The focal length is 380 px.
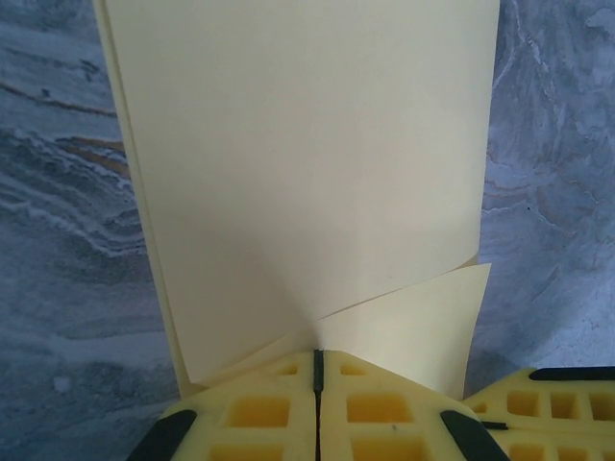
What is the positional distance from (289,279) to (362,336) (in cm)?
3.2

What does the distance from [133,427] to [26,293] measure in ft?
0.108

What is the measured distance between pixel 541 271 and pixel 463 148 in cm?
8.5

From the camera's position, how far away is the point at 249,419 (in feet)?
0.232

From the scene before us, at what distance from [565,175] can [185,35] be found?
154 millimetres

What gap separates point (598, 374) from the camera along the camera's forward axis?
12.6cm

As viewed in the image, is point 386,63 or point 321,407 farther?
point 386,63

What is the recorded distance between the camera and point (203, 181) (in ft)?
0.222

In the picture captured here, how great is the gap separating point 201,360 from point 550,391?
0.390 ft

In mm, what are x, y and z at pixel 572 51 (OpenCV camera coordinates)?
(92, -64, 132)

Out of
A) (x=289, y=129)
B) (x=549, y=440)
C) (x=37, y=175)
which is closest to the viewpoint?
(x=37, y=175)

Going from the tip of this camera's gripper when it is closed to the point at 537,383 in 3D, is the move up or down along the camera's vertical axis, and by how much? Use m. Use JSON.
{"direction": "down", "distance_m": 0.019}

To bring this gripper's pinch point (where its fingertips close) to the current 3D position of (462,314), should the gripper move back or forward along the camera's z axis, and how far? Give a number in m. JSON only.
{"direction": "forward", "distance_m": 0.038}

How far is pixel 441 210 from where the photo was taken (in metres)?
0.109

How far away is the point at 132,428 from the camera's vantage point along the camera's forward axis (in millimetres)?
71

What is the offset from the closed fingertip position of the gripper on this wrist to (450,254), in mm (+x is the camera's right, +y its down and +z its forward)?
(42, -28, 25)

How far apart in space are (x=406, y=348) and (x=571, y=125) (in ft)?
0.356

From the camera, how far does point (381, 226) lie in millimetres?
97

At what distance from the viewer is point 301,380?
7.3 centimetres

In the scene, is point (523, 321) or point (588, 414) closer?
point (588, 414)

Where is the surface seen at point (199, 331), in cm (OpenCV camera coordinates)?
(-2.2, 2.0, 7.4)

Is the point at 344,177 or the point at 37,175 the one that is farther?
the point at 344,177

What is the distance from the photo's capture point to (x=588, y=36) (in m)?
0.136

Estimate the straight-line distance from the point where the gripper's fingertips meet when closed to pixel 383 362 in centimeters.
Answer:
2.7

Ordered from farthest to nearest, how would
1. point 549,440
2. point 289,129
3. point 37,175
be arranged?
point 549,440 → point 289,129 → point 37,175

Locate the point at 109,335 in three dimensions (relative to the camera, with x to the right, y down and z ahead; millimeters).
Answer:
(-35, 18, 65)

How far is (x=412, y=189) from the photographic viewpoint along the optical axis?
100 mm
